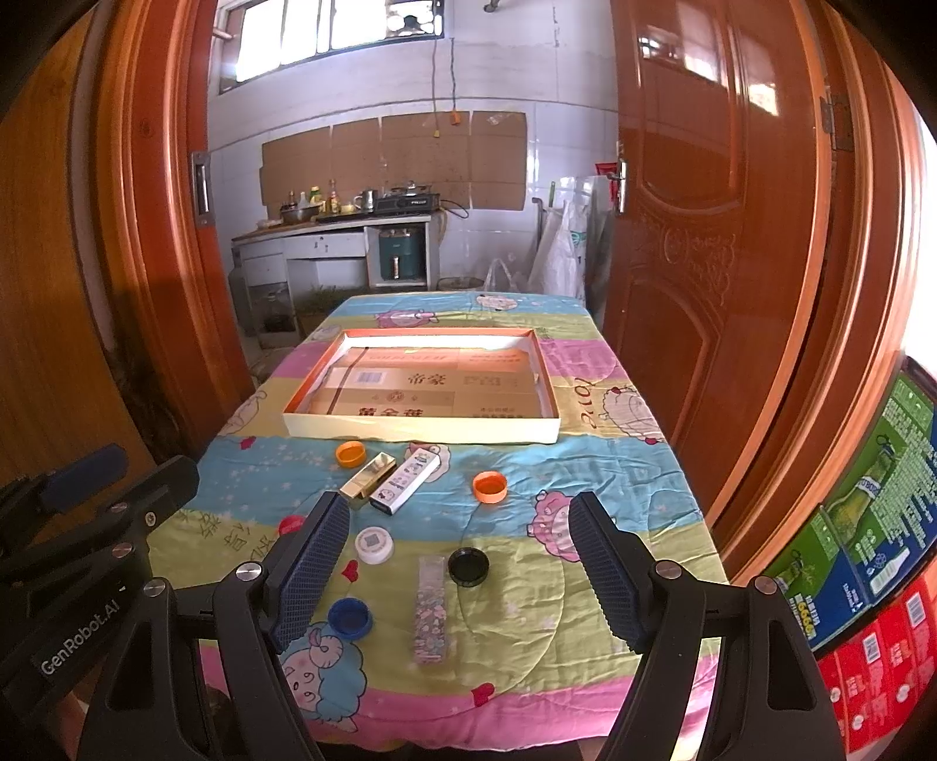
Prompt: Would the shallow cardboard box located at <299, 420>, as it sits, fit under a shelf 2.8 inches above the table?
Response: yep

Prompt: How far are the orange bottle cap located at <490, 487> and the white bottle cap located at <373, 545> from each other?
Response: 5 inches

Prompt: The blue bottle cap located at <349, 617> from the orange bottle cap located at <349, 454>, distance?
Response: 7 inches

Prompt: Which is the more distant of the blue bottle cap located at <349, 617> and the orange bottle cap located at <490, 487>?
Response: the orange bottle cap

